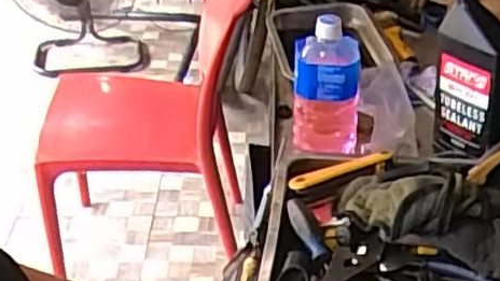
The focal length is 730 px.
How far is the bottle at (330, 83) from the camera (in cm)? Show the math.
Edges: (328, 13), (325, 153)
True span ≈ 17.6 cm
Span in the image = sqrt((328 - 325)^2 + (153 - 13)^2) = 140 px
Depth = focal length * true span / span in the image = 730 * 17.6 / 140 = 91.8 cm
